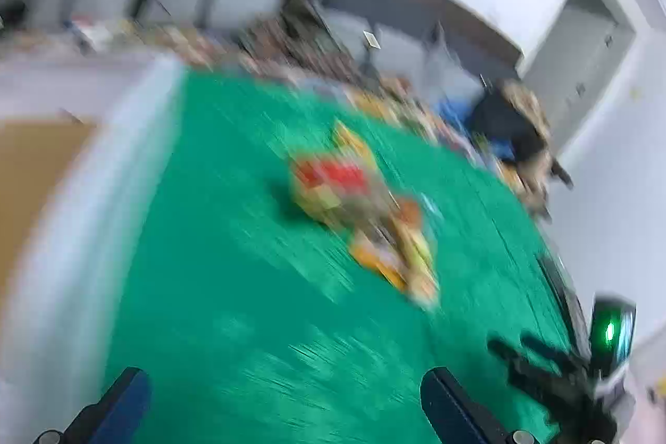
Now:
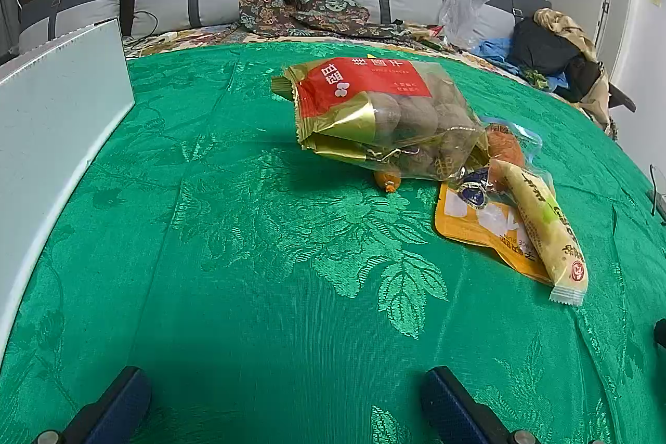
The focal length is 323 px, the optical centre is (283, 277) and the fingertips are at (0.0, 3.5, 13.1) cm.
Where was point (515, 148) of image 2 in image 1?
[416, 215]
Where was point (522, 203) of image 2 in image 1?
[403, 249]
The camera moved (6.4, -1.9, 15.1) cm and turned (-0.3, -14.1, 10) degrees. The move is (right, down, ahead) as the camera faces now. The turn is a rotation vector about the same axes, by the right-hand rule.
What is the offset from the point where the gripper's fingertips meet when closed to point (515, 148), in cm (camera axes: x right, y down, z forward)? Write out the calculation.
In image 1: (416, 215)
Lens distortion: too large to triangulate
Depth by eye ≈ 19.6 cm
Right of the camera ≈ 18.8 cm
Down from the camera ≈ -10.5 cm
Offset = (right, down, depth) − fingertips = (18.8, -10.5, 19.6) − (0.0, 3.5, 13.1) = (18.8, -14.0, 6.5) cm
Between the fingers? no
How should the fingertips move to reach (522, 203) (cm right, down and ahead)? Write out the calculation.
In image 1: (403, 249)
Lens distortion: too large to triangulate
Depth by eye ≈ 15.0 cm
Right of the camera ≈ 14.3 cm
Down from the camera ≈ -4.4 cm
Offset = (right, down, depth) − fingertips = (14.3, -4.4, 15.0) − (0.0, 3.5, 13.1) = (14.3, -7.9, 1.9) cm
Between the fingers? no
